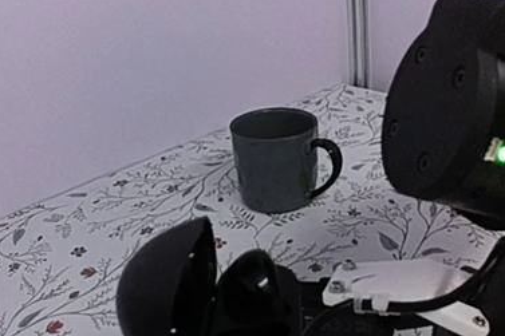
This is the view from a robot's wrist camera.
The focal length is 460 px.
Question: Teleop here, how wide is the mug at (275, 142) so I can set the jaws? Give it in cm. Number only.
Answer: 10.4

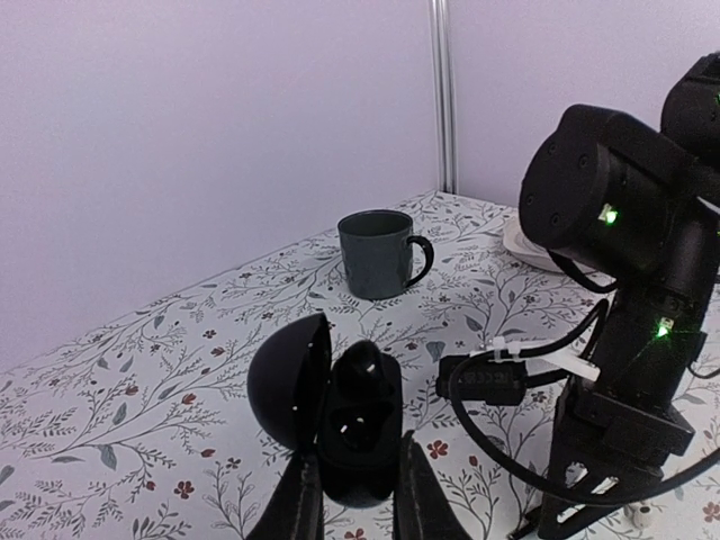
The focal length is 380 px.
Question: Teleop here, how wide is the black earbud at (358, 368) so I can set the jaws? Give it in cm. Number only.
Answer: 1.2

